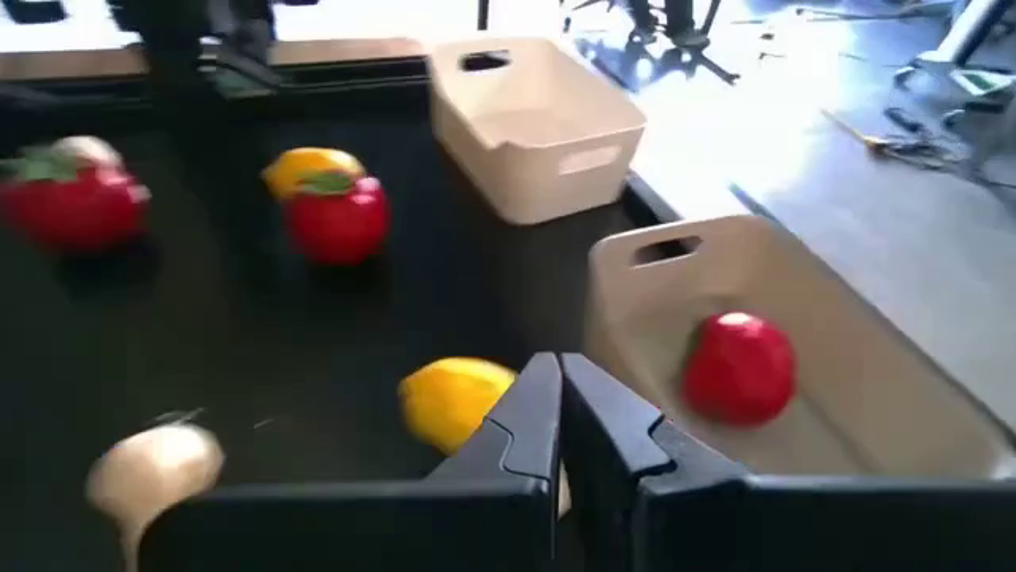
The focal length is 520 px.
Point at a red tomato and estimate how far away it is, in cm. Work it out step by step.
Position in the image: (738, 371)
Edge pixels: (726, 421), (760, 319)
Span in pixels = √((760 − 726)² + (421 − 319)²) = 108 px
True span ≈ 6.2 cm
Depth = focal length × true span ÷ span in pixels = 520 × 6.2 ÷ 108 = 29.9 cm
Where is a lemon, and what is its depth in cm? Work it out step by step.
Position in the image: (450, 394)
Edge pixels: (416, 436), (473, 360)
Span in pixels = √((473 − 416)² + (436 − 360)²) = 95 px
True span ≈ 5.1 cm
Depth = focal length × true span ÷ span in pixels = 520 × 5.1 ÷ 95 = 27.9 cm
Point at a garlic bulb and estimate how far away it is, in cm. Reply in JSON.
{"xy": [161, 467], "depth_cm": 23.3}
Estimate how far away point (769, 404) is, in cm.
27.9
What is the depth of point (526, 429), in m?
0.07
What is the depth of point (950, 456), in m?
0.26
